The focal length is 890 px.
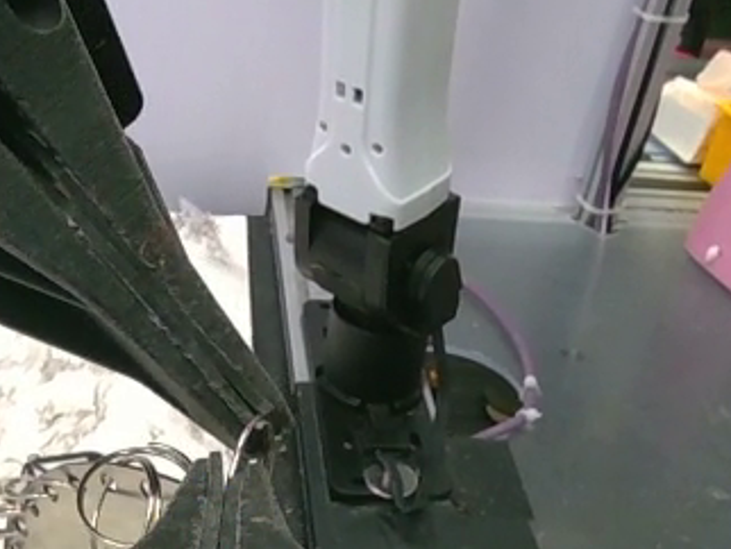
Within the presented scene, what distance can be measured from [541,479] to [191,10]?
463 millimetres

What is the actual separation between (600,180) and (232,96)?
334 mm

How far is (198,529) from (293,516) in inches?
14.99

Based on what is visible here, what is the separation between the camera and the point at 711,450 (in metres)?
0.576

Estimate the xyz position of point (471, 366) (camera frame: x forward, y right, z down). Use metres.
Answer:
(0.621, 0.072, 0.064)

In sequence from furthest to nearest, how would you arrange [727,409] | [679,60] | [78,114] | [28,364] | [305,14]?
1. [679,60]
2. [305,14]
3. [727,409]
4. [28,364]
5. [78,114]

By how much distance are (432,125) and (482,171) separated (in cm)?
39.7

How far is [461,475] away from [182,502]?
41.4 cm

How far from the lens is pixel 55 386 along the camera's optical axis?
1.746 feet

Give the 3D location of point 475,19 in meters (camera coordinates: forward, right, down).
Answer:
(0.767, 0.088, -0.207)

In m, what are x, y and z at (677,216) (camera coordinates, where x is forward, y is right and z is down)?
(0.883, 0.291, -0.052)

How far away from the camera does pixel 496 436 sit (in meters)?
0.554

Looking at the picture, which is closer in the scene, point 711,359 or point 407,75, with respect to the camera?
point 407,75

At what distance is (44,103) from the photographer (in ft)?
0.426

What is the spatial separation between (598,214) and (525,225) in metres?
0.068

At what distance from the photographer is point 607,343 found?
2.198 ft

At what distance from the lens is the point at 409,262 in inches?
18.67

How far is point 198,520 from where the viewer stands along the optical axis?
0.111m

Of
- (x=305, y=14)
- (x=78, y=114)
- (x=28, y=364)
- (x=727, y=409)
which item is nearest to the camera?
(x=78, y=114)

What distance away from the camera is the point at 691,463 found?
22.07 inches

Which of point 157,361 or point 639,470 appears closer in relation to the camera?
point 157,361

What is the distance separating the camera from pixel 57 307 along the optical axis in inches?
6.58

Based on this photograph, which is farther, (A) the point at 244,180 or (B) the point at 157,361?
(A) the point at 244,180
